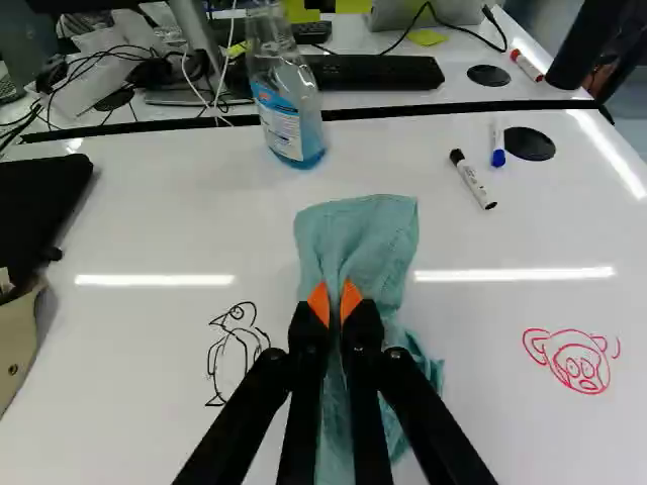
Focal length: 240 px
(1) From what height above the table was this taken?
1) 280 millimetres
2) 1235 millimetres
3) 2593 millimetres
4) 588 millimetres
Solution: 1
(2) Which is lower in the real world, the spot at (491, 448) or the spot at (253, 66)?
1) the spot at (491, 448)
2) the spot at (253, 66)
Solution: 1
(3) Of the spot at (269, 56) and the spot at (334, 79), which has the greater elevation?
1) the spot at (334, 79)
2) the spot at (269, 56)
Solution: 2
